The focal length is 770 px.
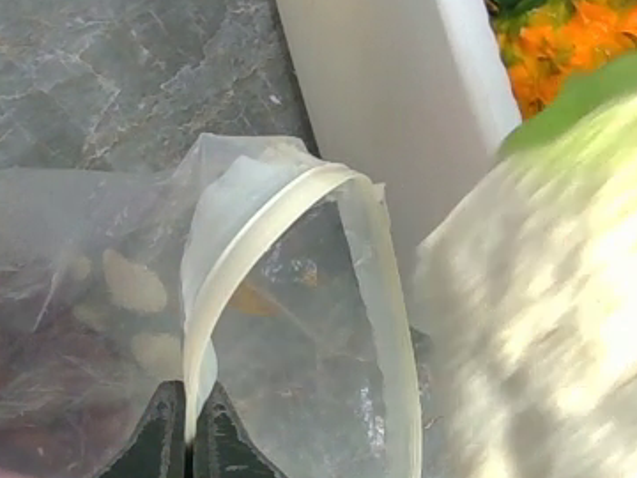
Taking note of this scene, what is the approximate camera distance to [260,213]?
0.499ft

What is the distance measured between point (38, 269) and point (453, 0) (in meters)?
0.185

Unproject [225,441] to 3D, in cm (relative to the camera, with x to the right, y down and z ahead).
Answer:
(-1.4, 2.9, 10.8)

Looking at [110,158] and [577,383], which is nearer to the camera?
[577,383]

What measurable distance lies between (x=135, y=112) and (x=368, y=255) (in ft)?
0.668

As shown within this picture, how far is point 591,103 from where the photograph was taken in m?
0.145

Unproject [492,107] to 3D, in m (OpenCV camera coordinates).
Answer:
(0.054, -0.041, 0.257)

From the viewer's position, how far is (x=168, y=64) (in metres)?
0.370

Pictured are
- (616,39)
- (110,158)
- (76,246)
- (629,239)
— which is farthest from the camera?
(110,158)

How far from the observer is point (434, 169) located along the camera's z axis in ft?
1.012

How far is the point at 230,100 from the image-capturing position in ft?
1.255

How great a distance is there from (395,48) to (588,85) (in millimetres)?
164

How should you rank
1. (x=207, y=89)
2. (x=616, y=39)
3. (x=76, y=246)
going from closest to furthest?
1. (x=616, y=39)
2. (x=76, y=246)
3. (x=207, y=89)

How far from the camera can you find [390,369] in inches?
7.39

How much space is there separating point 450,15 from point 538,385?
15.3cm

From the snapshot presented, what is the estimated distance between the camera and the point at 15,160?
32.1cm

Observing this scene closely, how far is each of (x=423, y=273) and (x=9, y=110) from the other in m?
0.237

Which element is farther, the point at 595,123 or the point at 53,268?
the point at 53,268

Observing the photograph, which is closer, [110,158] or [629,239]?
[629,239]

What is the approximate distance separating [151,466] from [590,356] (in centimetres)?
8.0

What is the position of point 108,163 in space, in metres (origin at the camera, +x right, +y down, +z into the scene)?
(-0.096, -0.034, 0.343)

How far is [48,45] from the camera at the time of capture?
34.1cm

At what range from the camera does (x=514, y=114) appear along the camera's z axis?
26.0 cm
